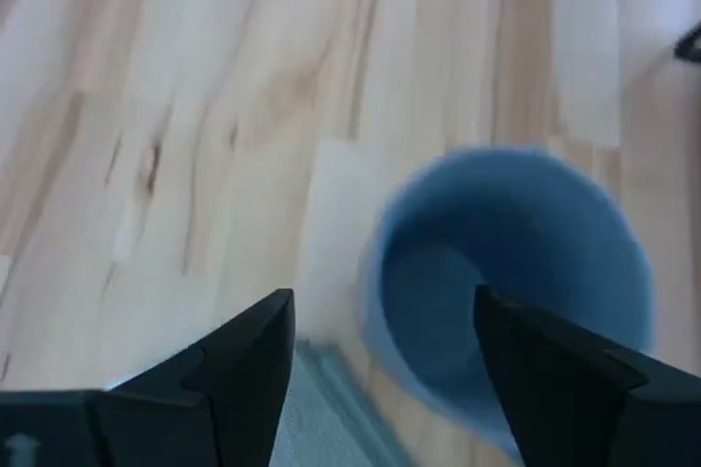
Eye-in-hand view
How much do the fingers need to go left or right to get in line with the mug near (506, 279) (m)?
right: 0.065 m

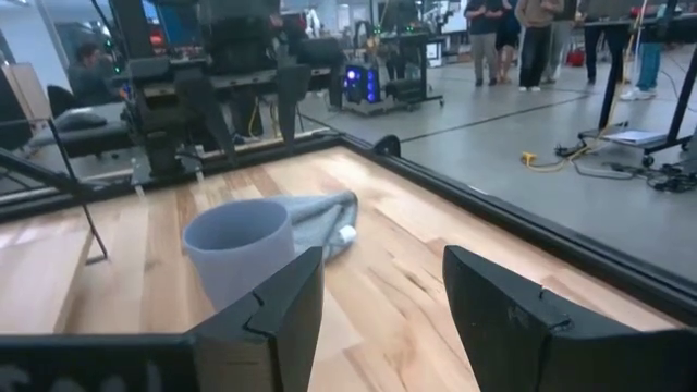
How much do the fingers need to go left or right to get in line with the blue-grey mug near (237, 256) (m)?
left: 0.094 m

